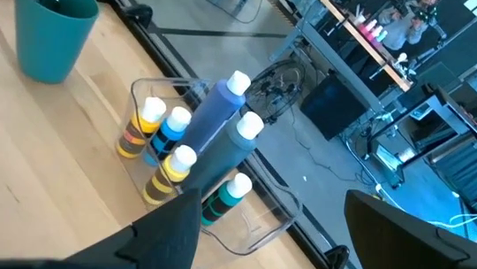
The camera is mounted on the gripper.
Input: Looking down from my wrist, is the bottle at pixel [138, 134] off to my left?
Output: Yes.
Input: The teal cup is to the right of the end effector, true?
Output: No.
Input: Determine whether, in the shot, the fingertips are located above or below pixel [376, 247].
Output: Above.
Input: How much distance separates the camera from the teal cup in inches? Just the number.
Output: 12.8
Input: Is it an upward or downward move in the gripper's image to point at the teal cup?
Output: up
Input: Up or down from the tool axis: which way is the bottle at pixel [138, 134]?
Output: down
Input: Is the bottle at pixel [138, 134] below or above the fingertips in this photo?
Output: Above.
